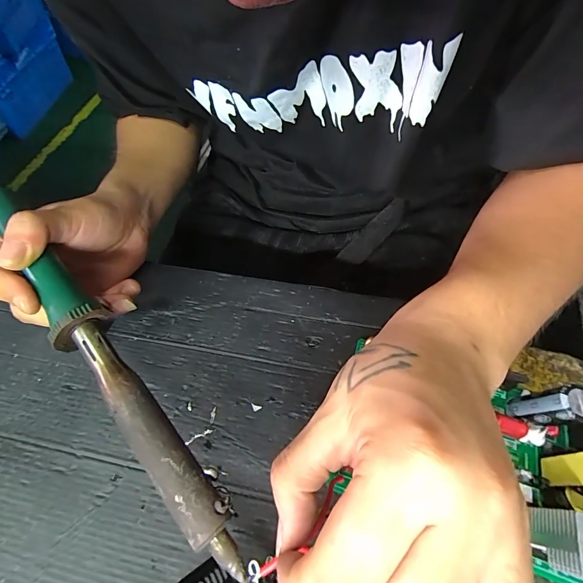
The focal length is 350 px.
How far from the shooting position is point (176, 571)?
19.5cm

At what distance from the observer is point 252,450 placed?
0.23 meters

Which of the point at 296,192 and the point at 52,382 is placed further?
the point at 296,192

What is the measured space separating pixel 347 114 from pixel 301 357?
0.602 ft

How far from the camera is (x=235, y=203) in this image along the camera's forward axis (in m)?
0.42

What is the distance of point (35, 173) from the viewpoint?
4.080 feet

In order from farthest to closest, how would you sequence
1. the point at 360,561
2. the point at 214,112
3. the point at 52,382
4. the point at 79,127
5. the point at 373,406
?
1. the point at 79,127
2. the point at 214,112
3. the point at 52,382
4. the point at 373,406
5. the point at 360,561

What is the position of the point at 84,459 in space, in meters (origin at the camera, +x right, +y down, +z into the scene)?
(-0.132, 0.106, 0.220)

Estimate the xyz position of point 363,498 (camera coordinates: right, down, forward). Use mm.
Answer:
(22, 65, 118)

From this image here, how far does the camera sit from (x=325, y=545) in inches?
4.71

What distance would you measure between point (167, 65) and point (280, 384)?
0.28m

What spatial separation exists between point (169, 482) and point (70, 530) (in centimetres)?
10.2

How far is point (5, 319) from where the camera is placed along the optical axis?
265 mm

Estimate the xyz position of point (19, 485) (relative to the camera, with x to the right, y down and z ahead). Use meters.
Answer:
(-0.168, 0.119, 0.213)

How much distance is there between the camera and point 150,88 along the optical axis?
0.32 metres

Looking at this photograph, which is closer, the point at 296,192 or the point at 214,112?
the point at 214,112

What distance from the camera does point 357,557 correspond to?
0.11m

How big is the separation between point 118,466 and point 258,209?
0.954 ft

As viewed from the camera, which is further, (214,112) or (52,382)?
(214,112)

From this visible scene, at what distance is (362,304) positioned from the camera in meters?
0.28

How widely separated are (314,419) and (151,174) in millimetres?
268

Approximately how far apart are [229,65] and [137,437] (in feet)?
0.82

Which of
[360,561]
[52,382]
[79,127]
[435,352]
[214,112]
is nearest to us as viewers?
[360,561]
